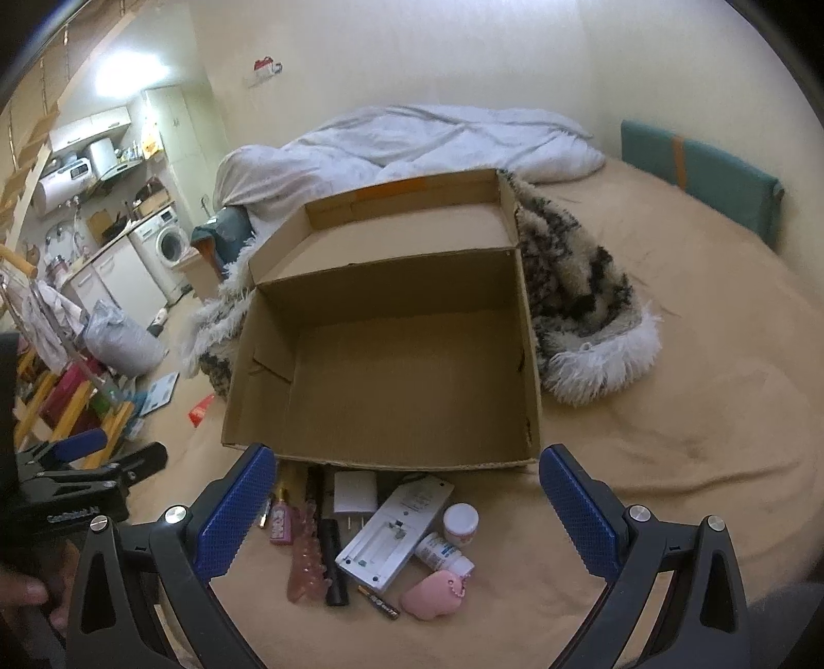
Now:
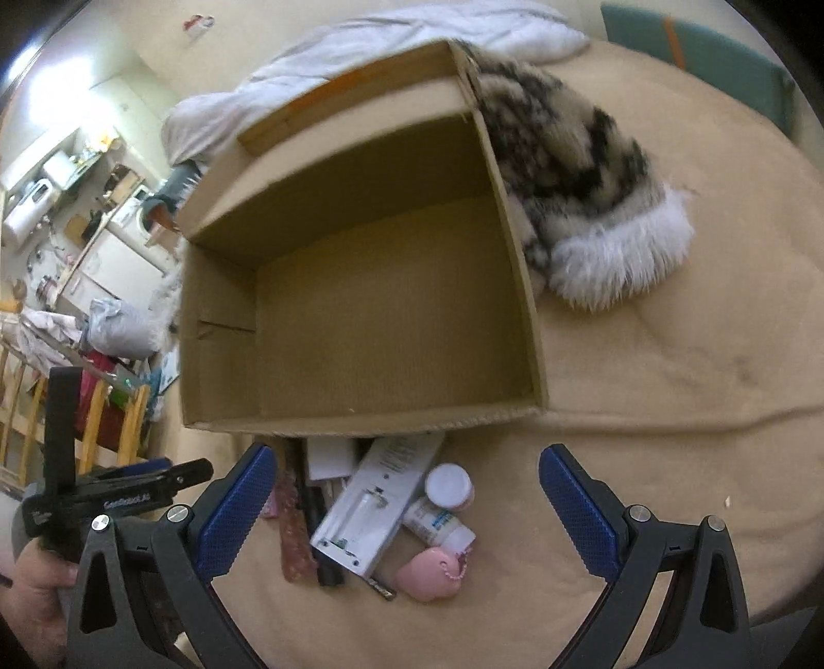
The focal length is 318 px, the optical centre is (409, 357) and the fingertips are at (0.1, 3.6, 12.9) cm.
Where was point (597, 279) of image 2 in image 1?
[581, 381]
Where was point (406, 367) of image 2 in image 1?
[425, 434]
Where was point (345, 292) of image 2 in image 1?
[379, 367]
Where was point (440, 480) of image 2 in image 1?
[455, 514]
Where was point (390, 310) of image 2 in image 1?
[415, 388]
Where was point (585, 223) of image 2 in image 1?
[577, 339]
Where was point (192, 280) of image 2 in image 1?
[253, 322]
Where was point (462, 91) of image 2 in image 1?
[506, 226]
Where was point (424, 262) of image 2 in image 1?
[446, 356]
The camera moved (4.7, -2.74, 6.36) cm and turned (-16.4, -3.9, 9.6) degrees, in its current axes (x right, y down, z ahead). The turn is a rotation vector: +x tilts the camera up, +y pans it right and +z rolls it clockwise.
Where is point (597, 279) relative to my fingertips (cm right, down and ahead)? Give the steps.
In image 1: (581, 381)
Lens distortion: too large to triangulate
Depth by eye ≈ 19.3 cm
Right of the camera ≈ 13.4 cm
Down from the camera ≈ -5.5 cm
Offset = (right, down, depth) - fingertips = (13.4, -5.5, 19.3) - (0.1, 3.6, 12.9) = (13.3, -9.1, 6.4) cm
Would closing now pinch that exact spot? no
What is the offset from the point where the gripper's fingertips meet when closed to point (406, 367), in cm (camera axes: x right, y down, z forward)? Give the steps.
In image 1: (425, 434)
Lens distortion: small
With the camera's turn undone = (425, 434) rotated by (16.4, 3.9, -9.6) degrees = (451, 337)
Shift in x = 451 - 406 = 45 px
Pixels from centre = 451 - 409 = 42 px
Depth = (focal length × move right - pixels from centre × move ahead) / shift = (318 × 4.7 - 42 × 6.36) / 45 = (1494.6 - 267.12) / 45 = 1227.48 / 45 = 27.3 cm
Right of the camera = (x - centre x) × depth / focal length = (406 - 409) × 27.3 / 318 = -0.3 cm
Down from the camera = (y - centre y) × depth / focal length = (367 - 357) × 27.3 / 318 = 0.9 cm
Offset = (right, down, depth) - fingertips = (-0.3, 0.9, 27.3) - (0.1, 3.6, 12.9) = (-0.4, -2.7, 14.4) cm
Would closing now pinch that exact spot? no
